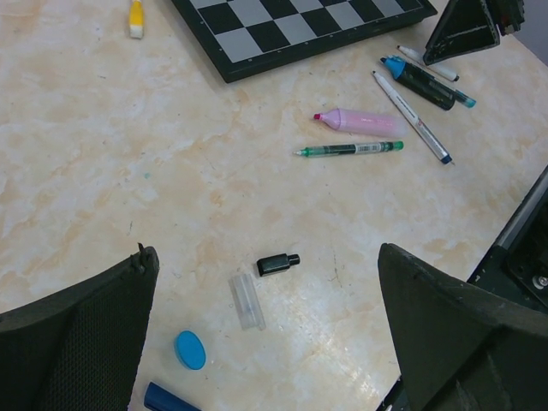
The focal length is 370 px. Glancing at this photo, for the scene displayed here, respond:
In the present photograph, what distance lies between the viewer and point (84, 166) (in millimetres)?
292

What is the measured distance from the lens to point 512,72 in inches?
19.91

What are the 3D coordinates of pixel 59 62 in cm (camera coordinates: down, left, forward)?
(-12.6, 18.9, 32.1)

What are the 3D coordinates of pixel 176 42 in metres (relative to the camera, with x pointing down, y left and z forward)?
(-0.162, 0.097, 0.365)

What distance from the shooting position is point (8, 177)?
273mm

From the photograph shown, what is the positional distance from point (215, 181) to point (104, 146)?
0.095 meters

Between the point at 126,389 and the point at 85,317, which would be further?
the point at 126,389

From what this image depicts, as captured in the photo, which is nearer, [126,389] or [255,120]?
[126,389]

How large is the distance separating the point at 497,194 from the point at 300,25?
283 millimetres

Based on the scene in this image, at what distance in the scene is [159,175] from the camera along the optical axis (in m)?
0.307

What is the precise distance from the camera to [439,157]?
39.9cm

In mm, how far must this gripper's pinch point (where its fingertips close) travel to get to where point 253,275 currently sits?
152

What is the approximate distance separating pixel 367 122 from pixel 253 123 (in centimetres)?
11.7

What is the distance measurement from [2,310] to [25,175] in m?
0.099

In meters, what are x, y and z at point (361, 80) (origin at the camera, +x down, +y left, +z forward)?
(-0.140, -0.099, 0.416)

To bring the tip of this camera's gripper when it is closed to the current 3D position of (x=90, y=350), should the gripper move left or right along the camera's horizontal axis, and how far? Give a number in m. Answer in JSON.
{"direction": "left", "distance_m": 0.044}

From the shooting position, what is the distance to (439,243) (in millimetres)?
359

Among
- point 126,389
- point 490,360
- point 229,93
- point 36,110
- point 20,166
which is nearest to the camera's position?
point 490,360

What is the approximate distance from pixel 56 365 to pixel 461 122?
1.531ft

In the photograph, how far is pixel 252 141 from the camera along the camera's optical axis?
1.131 feet

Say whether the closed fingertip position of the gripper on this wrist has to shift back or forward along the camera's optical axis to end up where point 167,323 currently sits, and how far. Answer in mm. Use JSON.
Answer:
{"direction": "forward", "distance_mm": 116}

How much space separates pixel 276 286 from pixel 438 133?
0.264m

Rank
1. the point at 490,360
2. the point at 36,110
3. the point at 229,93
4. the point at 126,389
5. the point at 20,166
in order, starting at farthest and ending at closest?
the point at 229,93, the point at 36,110, the point at 20,166, the point at 126,389, the point at 490,360

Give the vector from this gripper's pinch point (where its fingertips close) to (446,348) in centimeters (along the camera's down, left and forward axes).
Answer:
(1.6, -4.4, -5.8)

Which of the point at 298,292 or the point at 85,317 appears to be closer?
the point at 85,317

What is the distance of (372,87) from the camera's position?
416mm

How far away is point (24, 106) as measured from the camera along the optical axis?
29.7cm
